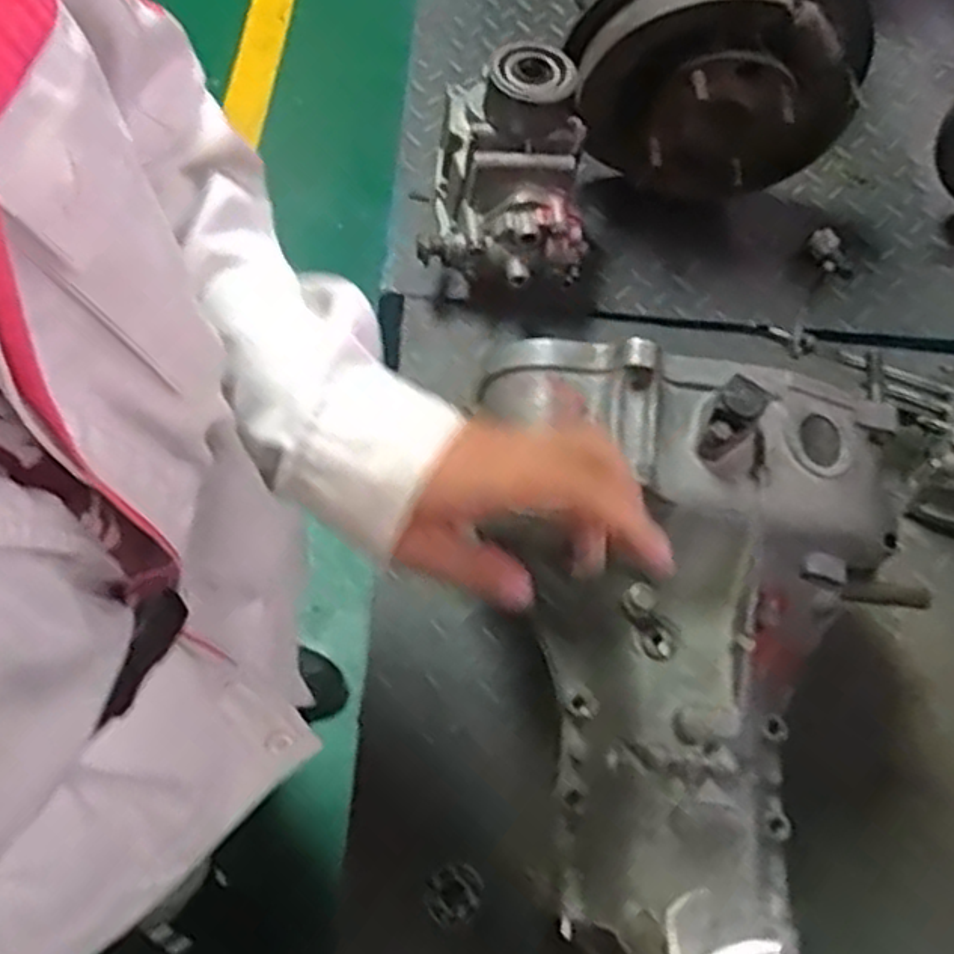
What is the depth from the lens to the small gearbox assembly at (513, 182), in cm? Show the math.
Edges: (511, 44), (511, 291)
True span across the line of sight ≈ 22.1 cm
Apparent span = 291 − 44 = 247 px
Focal length ≈ 950 px
Depth = focal length × true span / apparent span = 950 × 22.1 / 247 = 85.0 cm
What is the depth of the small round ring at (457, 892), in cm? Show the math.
Edges: (453, 863), (453, 927)
True span across the line of sight ≈ 4.2 cm
Apparent span = 927 − 863 = 64 px
Depth = focal length × true span / apparent span = 950 × 4.2 / 64 = 62.3 cm
